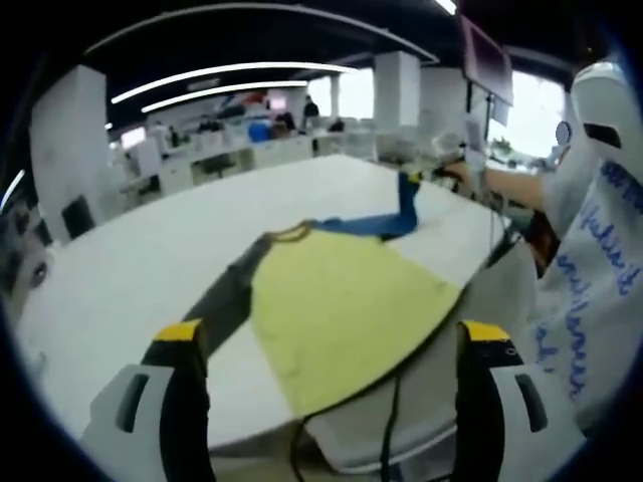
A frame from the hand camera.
Looking through the camera, the surface at column 420, row 283 is about 40.6 centimeters away.
Looking through the camera, the surface at column 433, row 349 is about 28.0 centimeters away.
Looking through the camera, the surface at column 295, row 152 is about 257.0 centimeters away.
Looking through the camera, the surface at column 478, row 141 is about 87.2 centimeters away.
Looking through the camera, the surface at column 281, row 374 is about 25.6 centimeters away.
